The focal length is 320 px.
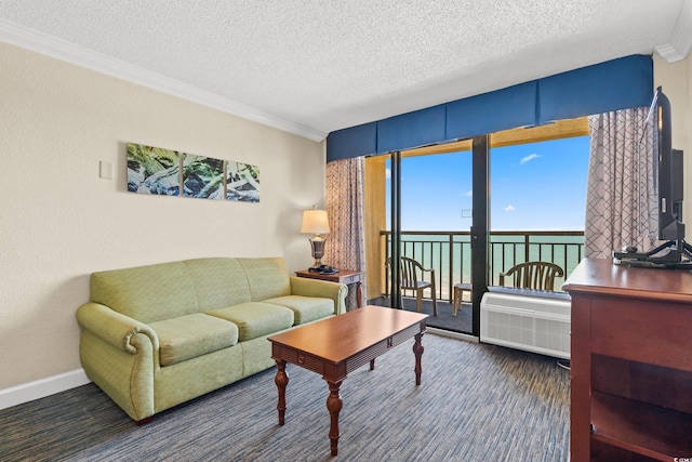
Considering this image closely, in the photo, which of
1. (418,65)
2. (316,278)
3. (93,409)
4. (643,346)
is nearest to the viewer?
(643,346)

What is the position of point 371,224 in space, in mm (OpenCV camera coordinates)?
(384, -98, 4852)

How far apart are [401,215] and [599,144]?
201cm

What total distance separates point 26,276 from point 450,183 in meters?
4.31

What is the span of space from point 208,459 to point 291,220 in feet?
9.07

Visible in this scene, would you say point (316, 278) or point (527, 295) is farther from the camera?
point (316, 278)

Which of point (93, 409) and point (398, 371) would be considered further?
point (398, 371)

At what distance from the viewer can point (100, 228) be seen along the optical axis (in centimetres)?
252

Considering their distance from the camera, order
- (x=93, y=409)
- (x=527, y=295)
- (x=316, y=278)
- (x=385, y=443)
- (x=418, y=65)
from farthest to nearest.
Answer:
(x=316, y=278) → (x=527, y=295) → (x=418, y=65) → (x=93, y=409) → (x=385, y=443)

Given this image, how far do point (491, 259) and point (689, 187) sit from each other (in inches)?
61.3

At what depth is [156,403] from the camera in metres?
1.94

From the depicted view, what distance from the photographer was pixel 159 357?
1984 millimetres

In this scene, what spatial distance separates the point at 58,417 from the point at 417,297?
3.52 metres

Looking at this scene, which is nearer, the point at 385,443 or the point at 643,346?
the point at 643,346

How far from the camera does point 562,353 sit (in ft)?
8.95

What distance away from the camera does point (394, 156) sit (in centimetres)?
396

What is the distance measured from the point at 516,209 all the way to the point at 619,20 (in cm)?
195

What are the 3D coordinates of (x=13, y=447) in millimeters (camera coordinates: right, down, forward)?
(-1768, 1150, 1705)

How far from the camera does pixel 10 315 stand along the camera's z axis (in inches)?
84.3

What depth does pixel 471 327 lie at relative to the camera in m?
3.56

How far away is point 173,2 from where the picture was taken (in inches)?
74.0

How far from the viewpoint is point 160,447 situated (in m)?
1.71

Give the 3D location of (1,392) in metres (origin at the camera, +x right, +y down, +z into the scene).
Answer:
(-2.23, 1.04, 2.08)
